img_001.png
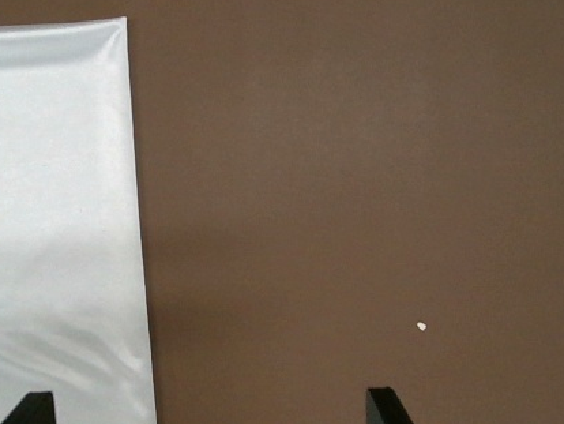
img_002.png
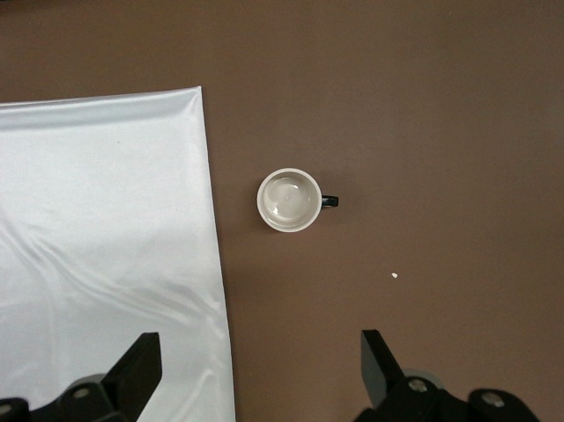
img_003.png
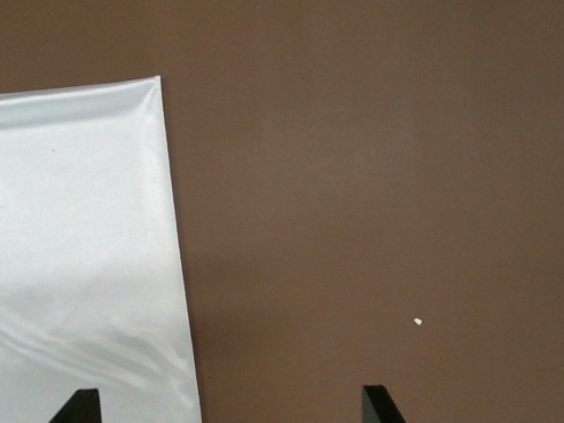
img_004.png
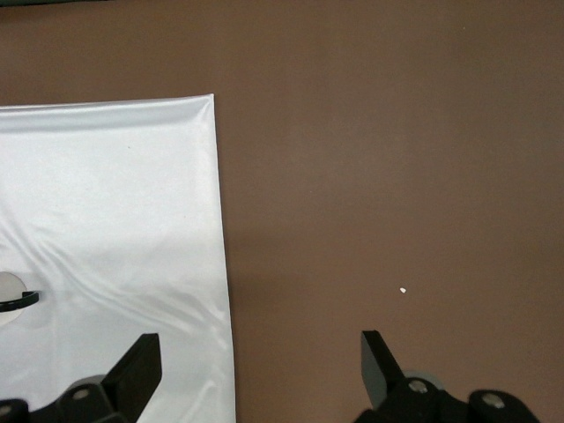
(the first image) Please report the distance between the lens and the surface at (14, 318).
The surface at (14, 318) appears at a camera distance of 56.0 centimetres.
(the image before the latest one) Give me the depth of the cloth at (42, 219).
In camera coordinates, the cloth at (42, 219) has a depth of 56.2 centimetres.
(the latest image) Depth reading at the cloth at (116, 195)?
The distance between the lens and the cloth at (116, 195) is 57.6 centimetres.
